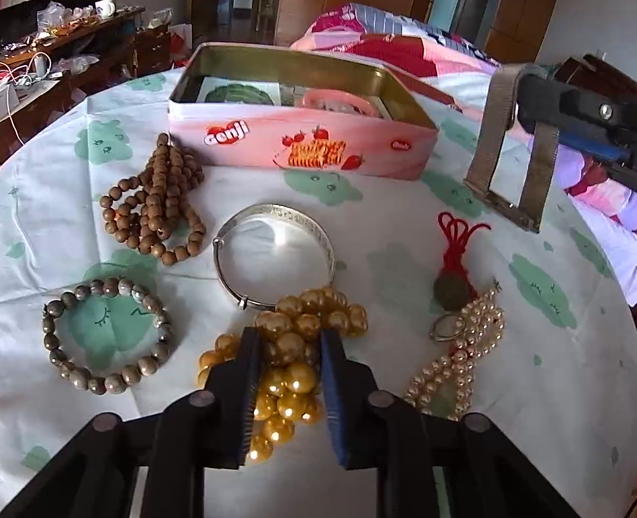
Depth of the point at [75, 313] from the viewer (inches)? Approx. 4.7 inches.
Of the point at [46, 436] and the point at [293, 31], which has the smaller depth? The point at [46, 436].
Which is closer: the point at [521, 147], the point at [139, 381]? The point at [139, 381].
Along the viewing direction, how far away is the point at [316, 205] (inches)? Approx. 7.9 inches.
Tell me the distance from the viewpoint to the point at [88, 189]. I need it in inches. Approx. 6.6 inches.
Between the point at [521, 147] and the point at [139, 381], how far is it (inches)? Approx. 17.2 inches.
